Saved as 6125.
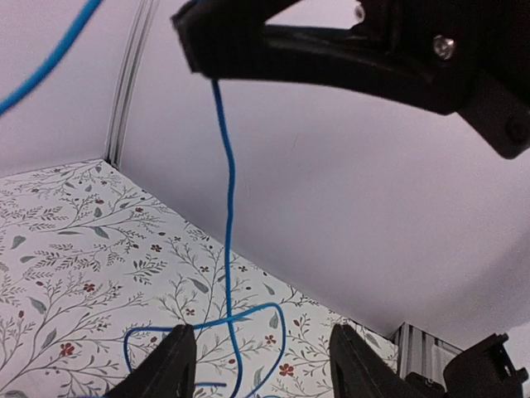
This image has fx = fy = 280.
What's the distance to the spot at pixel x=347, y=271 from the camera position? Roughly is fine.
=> In this image, the depth of the spot at pixel x=347, y=271 is roughly 45 cm.
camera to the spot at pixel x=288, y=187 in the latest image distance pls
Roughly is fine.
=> Measured from the camera, the spot at pixel x=288, y=187 in the latest image is 46 cm away.
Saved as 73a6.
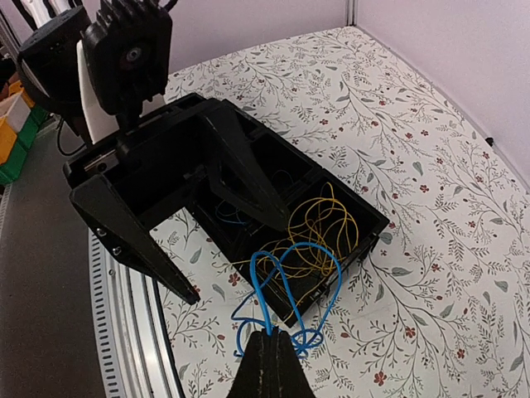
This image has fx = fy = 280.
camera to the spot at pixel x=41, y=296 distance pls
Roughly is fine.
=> The distance between the lens and the spot at pixel x=41, y=296 is 41 cm.
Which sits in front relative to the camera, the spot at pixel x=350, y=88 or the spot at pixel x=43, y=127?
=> Of the spot at pixel x=350, y=88 and the spot at pixel x=43, y=127, the shallower in depth is the spot at pixel x=350, y=88.
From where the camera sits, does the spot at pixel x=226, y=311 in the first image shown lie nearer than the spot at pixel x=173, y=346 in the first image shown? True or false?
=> False
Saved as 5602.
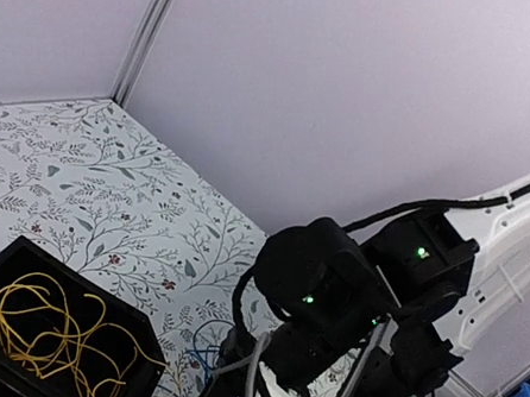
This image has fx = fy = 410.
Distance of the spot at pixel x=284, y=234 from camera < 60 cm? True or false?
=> True
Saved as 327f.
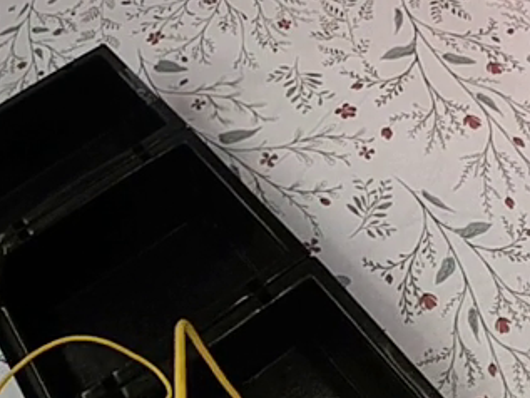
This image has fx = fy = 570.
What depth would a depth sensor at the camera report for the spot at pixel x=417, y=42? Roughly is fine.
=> The estimated depth of the spot at pixel x=417, y=42 from the camera is 50 cm.
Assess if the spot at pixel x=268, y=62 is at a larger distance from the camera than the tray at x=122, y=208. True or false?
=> True
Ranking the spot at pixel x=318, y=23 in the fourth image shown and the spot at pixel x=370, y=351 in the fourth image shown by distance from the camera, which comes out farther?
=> Depth comparison of the spot at pixel x=318, y=23 in the fourth image shown and the spot at pixel x=370, y=351 in the fourth image shown: the farther is the spot at pixel x=318, y=23 in the fourth image shown.
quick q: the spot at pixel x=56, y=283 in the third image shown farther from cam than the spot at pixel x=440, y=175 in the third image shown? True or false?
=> False
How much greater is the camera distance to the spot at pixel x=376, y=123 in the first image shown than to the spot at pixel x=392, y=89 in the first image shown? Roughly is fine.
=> The range offset of the spot at pixel x=376, y=123 in the first image shown beyond the spot at pixel x=392, y=89 in the first image shown is 31 cm.
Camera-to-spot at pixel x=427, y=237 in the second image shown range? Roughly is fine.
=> The depth of the spot at pixel x=427, y=237 in the second image shown is 39 cm.
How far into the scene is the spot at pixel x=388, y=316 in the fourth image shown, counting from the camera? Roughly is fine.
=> The picture puts the spot at pixel x=388, y=316 in the fourth image shown at a depth of 36 cm.
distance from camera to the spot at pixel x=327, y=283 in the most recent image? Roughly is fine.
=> By my estimate, the spot at pixel x=327, y=283 in the most recent image is 29 cm from the camera.
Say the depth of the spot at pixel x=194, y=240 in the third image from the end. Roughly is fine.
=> The spot at pixel x=194, y=240 in the third image from the end appears at a camera distance of 44 cm.
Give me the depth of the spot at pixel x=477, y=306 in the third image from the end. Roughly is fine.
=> Relative to the camera, the spot at pixel x=477, y=306 in the third image from the end sits at a depth of 32 cm.
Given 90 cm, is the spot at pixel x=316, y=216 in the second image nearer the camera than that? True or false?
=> True
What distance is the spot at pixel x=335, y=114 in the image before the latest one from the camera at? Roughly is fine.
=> The picture puts the spot at pixel x=335, y=114 in the image before the latest one at a depth of 68 cm.
